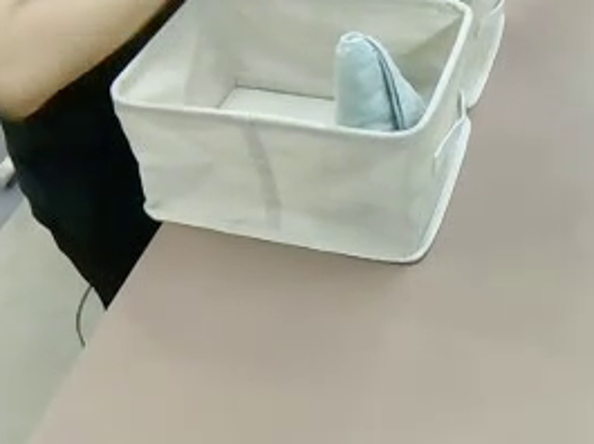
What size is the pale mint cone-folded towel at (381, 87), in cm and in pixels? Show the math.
Physical span ≈ 6.7 cm
Edges: (381, 45), (381, 131)
Span in pixels = 131 - 45 = 86 px
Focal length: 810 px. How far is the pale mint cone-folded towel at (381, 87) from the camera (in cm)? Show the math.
Distance = focal length * physical span / span in pixels = 810 * 6.7 / 86 = 63.1 cm
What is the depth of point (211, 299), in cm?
68.6
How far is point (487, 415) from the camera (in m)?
0.61
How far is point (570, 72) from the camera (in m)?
0.88
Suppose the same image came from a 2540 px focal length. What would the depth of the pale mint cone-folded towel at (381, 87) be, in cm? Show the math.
Distance = focal length * physical span / span in pixels = 2540 * 6.7 / 86 = 197.9 cm
